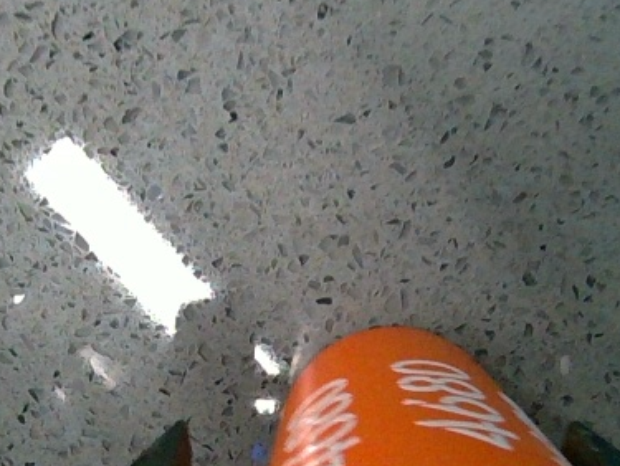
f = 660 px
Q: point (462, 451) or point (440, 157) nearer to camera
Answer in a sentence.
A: In this photo, of point (462, 451) and point (440, 157), the one closer to the camera is point (462, 451).
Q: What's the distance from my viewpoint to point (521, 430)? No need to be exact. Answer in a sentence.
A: From the viewpoint of this photo, point (521, 430) is 8 centimetres away.
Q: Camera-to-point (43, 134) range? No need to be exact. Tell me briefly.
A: From the lens, point (43, 134) is about 13 centimetres away.
